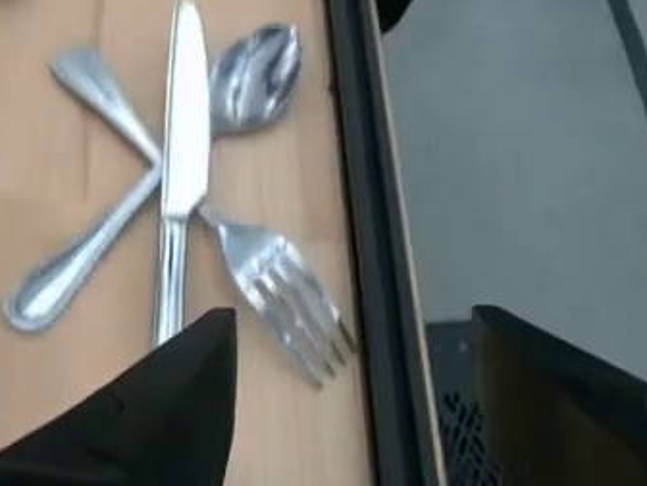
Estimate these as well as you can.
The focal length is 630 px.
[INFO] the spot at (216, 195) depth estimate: 10.8 inches
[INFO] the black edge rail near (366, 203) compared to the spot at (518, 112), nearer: The black edge rail near (366, 203)
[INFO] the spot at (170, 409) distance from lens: 2.7 inches
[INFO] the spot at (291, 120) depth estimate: 11.8 inches
